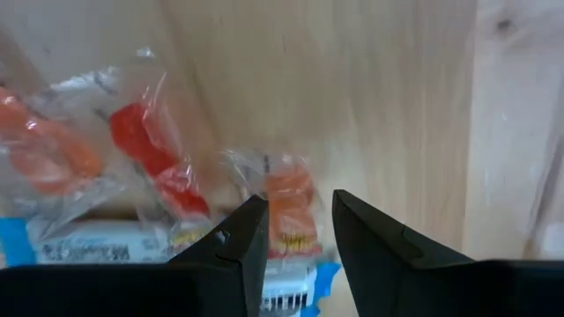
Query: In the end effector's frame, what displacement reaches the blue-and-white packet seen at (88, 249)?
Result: 0.08 m left, 0.02 m down and 0.01 m back in the hand's frame.
